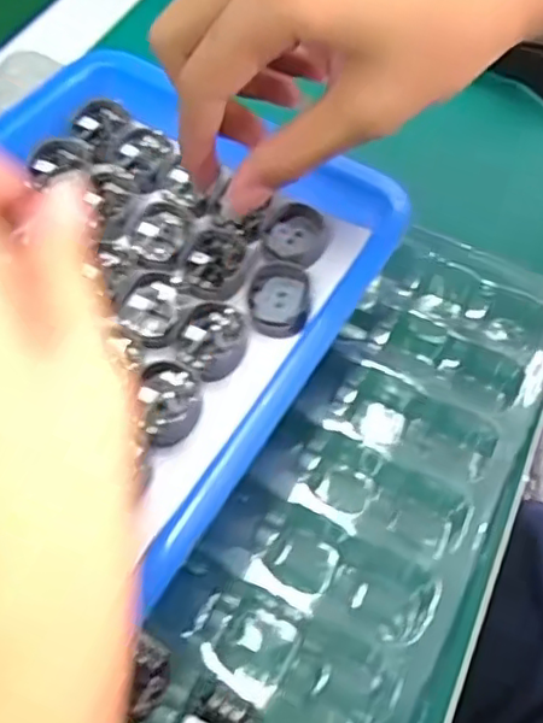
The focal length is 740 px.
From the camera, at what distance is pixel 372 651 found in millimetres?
267

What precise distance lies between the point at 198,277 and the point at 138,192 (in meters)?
0.055

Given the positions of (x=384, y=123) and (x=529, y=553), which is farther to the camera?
(x=529, y=553)

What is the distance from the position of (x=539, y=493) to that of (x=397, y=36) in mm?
716

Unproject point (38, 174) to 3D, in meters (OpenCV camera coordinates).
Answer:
(-0.101, -0.082, 0.320)

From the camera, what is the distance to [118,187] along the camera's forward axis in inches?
12.60

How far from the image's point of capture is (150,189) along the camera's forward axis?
12.75 inches

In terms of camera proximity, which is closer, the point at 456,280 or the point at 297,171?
the point at 297,171

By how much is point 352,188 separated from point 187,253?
74 mm

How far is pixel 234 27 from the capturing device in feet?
0.725

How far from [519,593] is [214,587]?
149 mm

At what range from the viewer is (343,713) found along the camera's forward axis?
258mm

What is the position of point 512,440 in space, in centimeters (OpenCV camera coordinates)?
(9.0, 2.9, 27.3)

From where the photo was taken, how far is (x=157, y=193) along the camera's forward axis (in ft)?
1.037

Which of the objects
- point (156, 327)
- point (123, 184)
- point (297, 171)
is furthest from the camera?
point (123, 184)

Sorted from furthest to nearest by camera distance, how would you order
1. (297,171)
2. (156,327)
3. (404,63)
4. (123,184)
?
1. (123,184)
2. (156,327)
3. (297,171)
4. (404,63)

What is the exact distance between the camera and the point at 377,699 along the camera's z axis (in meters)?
0.261

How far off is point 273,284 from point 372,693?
0.152 metres

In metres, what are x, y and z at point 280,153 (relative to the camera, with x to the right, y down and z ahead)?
(0.003, -0.072, 0.251)

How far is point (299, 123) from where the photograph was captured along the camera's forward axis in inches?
9.62

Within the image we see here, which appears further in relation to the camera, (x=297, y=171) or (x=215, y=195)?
(x=215, y=195)

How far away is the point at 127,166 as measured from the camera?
0.323m

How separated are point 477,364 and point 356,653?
0.409 ft
